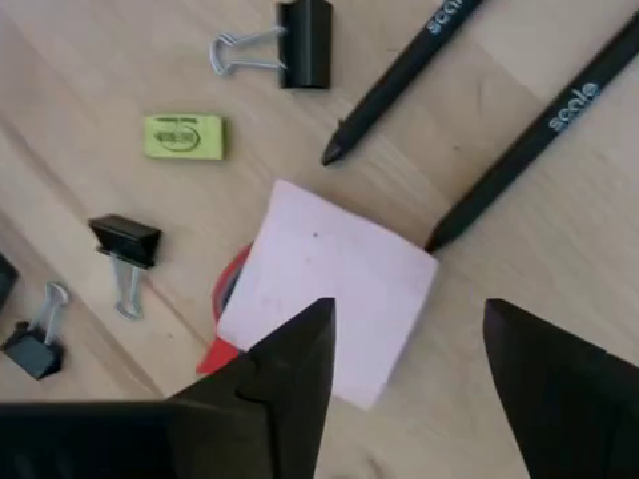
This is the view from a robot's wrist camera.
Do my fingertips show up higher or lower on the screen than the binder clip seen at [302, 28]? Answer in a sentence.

The fingertips are lower in the image.

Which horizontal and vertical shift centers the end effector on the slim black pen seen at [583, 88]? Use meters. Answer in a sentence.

The offset is 0.060 meters to the right and 0.054 meters up.

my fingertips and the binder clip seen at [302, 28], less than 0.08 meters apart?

No

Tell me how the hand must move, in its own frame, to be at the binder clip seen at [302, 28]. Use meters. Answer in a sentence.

Measured from the fingertips in the gripper's own frame, the binder clip seen at [302, 28] lies 0.035 meters to the left, 0.075 meters up and 0.084 meters forward.

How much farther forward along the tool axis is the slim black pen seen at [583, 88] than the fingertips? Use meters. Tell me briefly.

0.053 meters forward.

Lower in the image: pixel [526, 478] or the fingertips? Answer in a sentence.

In the image, pixel [526, 478] appears lower than the fingertips.

